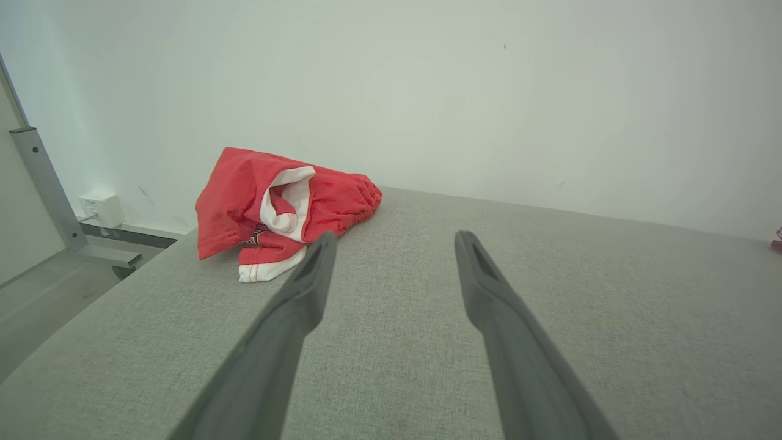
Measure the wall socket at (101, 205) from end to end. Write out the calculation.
True size ≈ 11.9 cm
Endpoints: (94, 189), (111, 227)
Size in pixels = sqrt((111 - 94)^2 + (227 - 189)^2) = 42 px
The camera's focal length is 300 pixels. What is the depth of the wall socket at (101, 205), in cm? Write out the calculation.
Distance from the camera = focal length * true size / size in pixels = 300 * 11.9 / 42 = 85.0 cm
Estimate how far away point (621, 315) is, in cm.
26.9
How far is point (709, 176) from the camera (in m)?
0.586
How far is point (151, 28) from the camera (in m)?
0.598
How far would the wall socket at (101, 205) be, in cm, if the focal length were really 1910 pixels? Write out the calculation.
Distance from the camera = focal length * true size / size in pixels = 1910 * 11.9 / 42 = 541.2 cm
